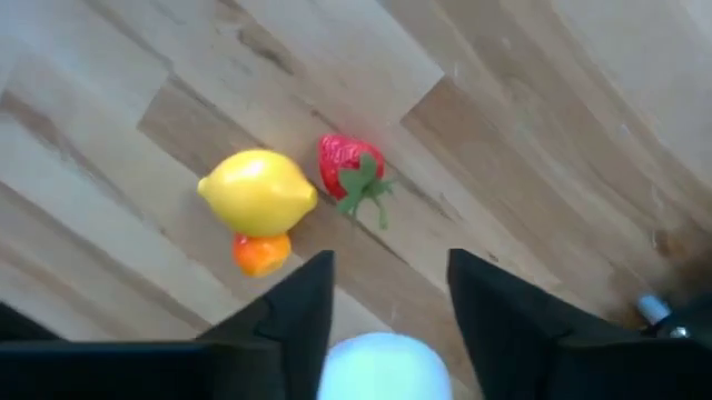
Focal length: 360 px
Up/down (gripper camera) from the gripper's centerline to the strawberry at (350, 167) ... Up.
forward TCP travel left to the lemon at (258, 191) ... 6 cm.
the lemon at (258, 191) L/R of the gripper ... Left.
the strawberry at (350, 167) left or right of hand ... Left.
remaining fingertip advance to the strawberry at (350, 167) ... 6 cm.
